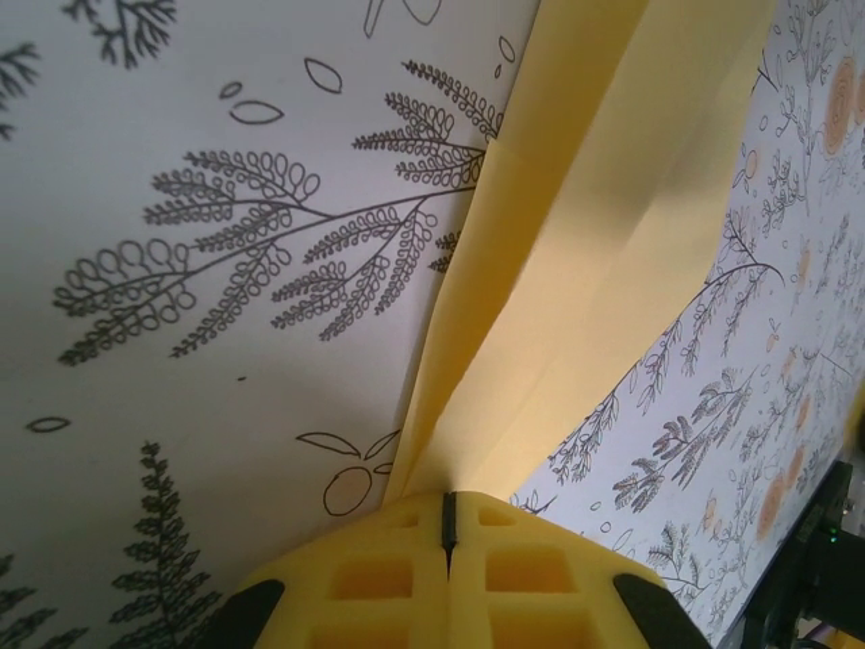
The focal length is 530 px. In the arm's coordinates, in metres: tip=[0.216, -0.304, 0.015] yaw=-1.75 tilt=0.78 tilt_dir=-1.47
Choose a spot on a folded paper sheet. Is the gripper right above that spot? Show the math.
Folded paper sheet: at (595, 269)
Spot straight below the gripper: (436, 511)
Gap right in the picture: about 0.044 m
Gap up in the picture: about 0.039 m
Picture right, in the arm's axes = (cos(yaw), sin(yaw)) = (cos(-1.75), sin(-1.75)) = (-0.178, -0.984)
Picture up, in the arm's axes = (-sin(yaw), cos(yaw)) = (0.984, -0.178)
Move = gap right * picture right + gap up * picture up = 0.044 * (-0.178, -0.984) + 0.039 * (0.984, -0.178) = (0.031, -0.050) m
New position = tip + move = (0.216, -0.304) + (0.031, -0.050) = (0.247, -0.354) m
Length of the move = sqrt(0.031^2 + (-0.050)^2) = 0.059 m
Lined up (within 0.02 m)? 0.059 >= 0.02, so no
